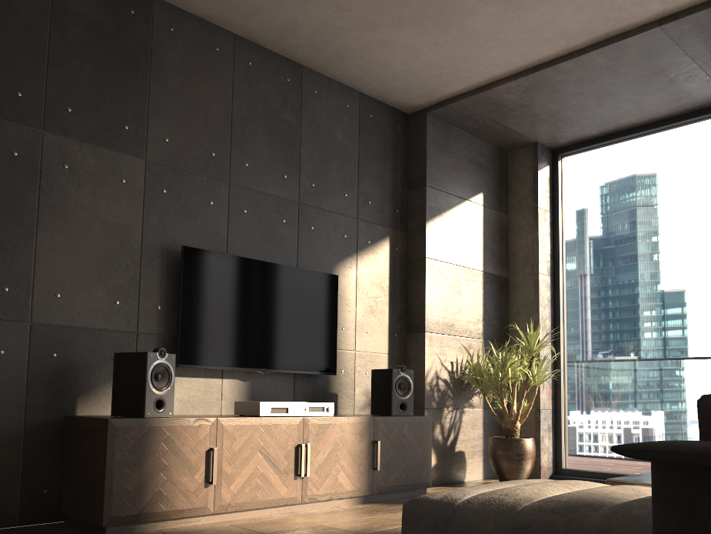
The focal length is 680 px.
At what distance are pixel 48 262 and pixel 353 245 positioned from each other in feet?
7.50

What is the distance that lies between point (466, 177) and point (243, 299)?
2576mm

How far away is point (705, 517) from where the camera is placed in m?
1.51

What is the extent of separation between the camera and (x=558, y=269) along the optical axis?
6.20 m

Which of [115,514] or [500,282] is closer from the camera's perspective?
[115,514]

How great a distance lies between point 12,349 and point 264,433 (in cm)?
137

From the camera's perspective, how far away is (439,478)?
526 centimetres

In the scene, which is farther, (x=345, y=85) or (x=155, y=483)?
(x=345, y=85)

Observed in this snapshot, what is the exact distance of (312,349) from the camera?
183 inches

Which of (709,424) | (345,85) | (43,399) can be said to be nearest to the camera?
(709,424)

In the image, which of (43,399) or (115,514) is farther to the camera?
(43,399)

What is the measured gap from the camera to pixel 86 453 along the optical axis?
326cm

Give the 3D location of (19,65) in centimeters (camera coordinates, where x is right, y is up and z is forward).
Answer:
(-174, 103, 362)

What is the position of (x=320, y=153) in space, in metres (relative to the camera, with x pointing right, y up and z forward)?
(-0.25, 0.82, 5.07)

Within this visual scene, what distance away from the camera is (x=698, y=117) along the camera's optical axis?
5556 millimetres

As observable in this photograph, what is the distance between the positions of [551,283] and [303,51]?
299cm

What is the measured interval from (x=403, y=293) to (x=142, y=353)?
8.63 feet

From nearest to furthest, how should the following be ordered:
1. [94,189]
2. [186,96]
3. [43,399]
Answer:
[43,399] < [94,189] < [186,96]

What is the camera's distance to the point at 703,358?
523 cm

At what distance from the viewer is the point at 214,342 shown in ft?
13.5

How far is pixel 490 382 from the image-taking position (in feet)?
18.0

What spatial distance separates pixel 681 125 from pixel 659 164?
33cm

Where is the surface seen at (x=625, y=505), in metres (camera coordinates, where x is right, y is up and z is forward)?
(0.77, -0.68, 1.88)
